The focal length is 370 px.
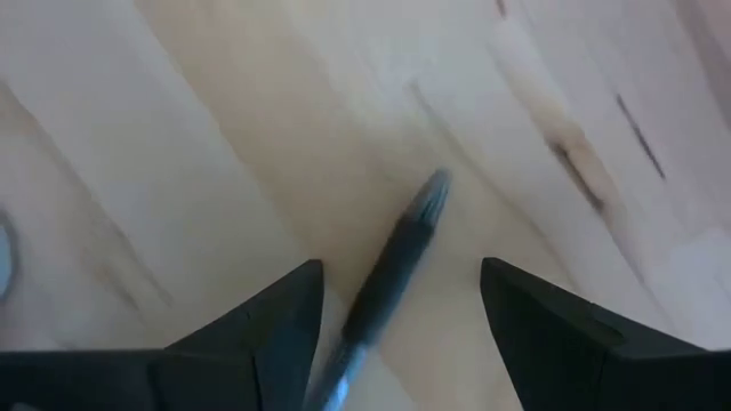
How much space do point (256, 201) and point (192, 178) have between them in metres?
0.020

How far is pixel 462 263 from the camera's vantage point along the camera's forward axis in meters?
0.111

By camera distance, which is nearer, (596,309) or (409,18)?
(596,309)

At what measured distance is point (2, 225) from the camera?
0.109 m

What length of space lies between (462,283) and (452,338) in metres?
0.018

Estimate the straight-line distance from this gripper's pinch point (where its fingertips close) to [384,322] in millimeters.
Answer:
17

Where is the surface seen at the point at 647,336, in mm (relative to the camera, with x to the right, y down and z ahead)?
(47, 21, 61)

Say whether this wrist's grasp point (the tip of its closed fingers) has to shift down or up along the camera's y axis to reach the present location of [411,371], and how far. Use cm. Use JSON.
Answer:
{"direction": "down", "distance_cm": 3.3}

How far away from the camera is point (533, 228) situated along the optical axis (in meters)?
0.110

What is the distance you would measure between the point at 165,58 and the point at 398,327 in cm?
10.4

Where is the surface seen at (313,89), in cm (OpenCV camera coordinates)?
(-1.5, -3.4, 10.4)

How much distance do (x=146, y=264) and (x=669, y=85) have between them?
16.2 cm

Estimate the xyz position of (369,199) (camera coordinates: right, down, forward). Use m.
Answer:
(0.001, -0.003, 0.109)

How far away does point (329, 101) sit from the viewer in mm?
105

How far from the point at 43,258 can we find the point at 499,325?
0.133m

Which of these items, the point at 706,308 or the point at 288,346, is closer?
the point at 288,346

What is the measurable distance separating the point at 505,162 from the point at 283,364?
3.14 inches

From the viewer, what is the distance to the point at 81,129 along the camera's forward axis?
10.6 centimetres

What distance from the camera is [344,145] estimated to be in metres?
0.107

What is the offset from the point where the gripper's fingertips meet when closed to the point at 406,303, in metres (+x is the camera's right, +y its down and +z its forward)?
(0.001, 0.010, 0.004)

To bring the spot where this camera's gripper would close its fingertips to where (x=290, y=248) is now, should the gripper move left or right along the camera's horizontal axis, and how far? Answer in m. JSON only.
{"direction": "left", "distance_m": 0.033}

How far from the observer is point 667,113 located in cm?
10.6

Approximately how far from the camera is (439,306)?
113 millimetres

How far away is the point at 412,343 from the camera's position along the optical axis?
0.115 meters

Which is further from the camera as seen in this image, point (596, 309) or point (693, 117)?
point (693, 117)
